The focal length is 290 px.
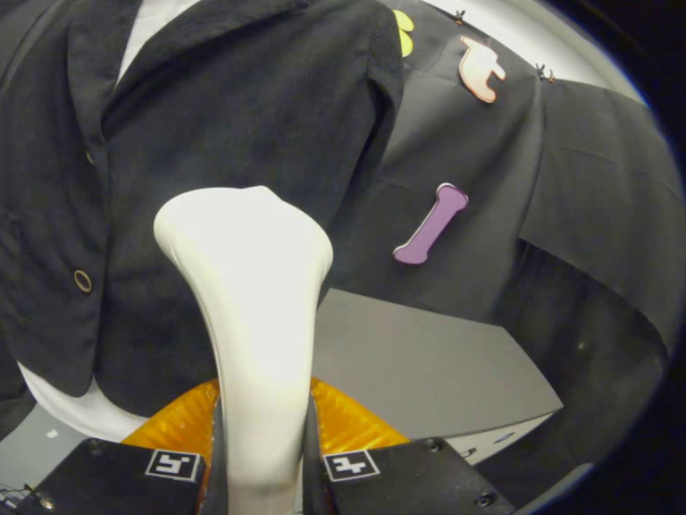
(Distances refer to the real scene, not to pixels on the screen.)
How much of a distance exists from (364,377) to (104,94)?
0.396 m

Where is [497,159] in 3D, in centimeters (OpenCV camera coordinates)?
(48.1, -32.0, 70.9)

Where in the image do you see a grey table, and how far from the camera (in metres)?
[431,367], 0.362 metres

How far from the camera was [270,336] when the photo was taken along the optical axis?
0.360 feet

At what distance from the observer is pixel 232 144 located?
17.3 cm

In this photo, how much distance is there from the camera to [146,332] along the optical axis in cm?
19.0

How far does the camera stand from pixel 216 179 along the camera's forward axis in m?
0.175

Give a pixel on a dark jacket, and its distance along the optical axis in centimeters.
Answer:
(217,134), 16.6 centimeters

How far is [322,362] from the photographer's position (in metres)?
0.305

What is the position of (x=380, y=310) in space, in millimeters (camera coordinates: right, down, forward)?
(66, 99, 469)

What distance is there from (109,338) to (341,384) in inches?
9.42

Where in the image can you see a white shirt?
[159,13]

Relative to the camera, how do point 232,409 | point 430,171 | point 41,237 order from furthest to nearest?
1. point 430,171
2. point 41,237
3. point 232,409

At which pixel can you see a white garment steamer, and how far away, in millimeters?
[253, 295], 113 millimeters

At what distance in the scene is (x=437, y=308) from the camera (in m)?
0.885

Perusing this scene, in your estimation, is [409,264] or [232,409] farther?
[409,264]

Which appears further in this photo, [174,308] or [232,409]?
[174,308]

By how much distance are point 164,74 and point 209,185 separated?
0.338 ft

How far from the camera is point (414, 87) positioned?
0.577m

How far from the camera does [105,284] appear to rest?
165 mm

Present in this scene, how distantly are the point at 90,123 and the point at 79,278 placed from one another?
0.456 ft
